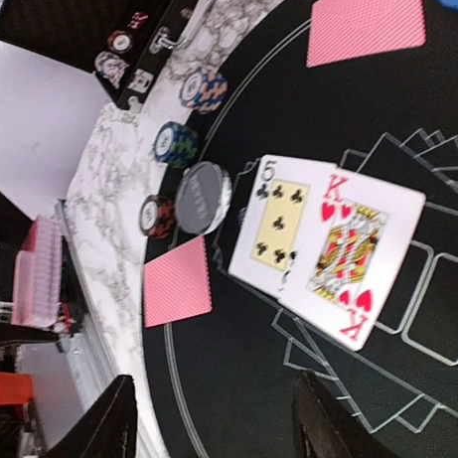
Counting only the direction the gripper points, the red-backed card at (362, 18) is ahead of the jaw tips by 0.17 m.
In its own frame, the gripper should go toward the red-backed card at (362, 18) by 0.10 m to the right and 0.13 m up.
